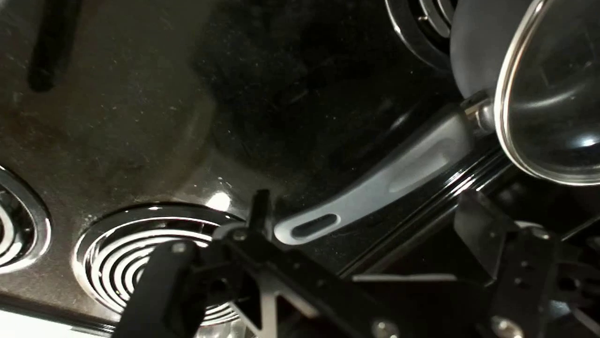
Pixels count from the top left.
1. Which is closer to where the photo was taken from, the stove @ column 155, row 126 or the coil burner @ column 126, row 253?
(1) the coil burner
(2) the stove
2
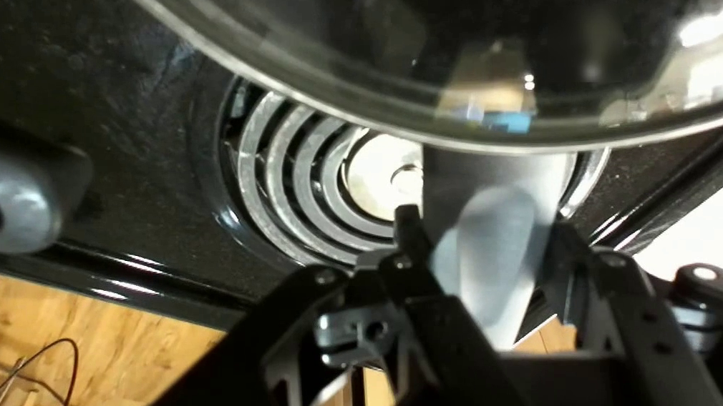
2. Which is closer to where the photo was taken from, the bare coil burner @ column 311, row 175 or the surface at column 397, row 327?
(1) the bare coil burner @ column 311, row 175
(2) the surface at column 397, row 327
2
